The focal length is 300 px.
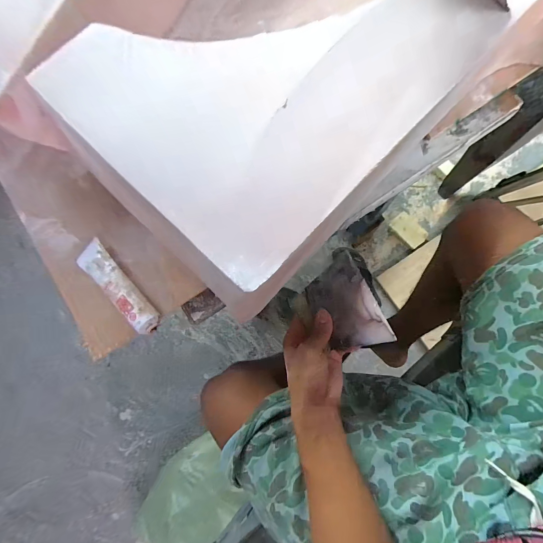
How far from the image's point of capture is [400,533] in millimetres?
314

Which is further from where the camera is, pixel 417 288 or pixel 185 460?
pixel 185 460

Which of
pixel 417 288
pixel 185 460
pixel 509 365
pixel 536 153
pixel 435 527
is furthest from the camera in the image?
pixel 536 153

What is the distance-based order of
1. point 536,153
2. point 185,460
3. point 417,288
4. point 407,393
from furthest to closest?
point 536,153
point 185,460
point 417,288
point 407,393

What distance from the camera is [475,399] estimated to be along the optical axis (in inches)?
15.24

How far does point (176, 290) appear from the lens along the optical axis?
0.449 meters

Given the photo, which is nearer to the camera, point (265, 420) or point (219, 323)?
point (265, 420)

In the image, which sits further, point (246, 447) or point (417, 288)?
point (417, 288)

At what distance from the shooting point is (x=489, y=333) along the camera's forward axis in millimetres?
380

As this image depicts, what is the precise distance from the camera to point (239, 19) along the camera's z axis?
50.8 centimetres

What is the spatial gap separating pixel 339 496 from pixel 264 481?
10.3 cm

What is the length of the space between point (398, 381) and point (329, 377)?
0.525ft

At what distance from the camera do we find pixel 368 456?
1.153 ft

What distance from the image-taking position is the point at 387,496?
12.98 inches

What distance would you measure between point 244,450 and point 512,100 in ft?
2.159

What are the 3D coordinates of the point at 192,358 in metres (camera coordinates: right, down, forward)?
(-0.317, 0.351, 1.182)

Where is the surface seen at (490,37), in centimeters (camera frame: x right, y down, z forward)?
(24.4, -25.8, 32.9)

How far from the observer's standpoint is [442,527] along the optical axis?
12.09 inches

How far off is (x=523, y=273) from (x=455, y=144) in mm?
224

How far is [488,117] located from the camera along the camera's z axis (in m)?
0.460

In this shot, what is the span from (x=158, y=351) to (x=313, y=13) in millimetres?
1122

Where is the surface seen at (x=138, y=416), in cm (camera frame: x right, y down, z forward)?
(-51.7, 56.6, 114.5)

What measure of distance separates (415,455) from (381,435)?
44 millimetres
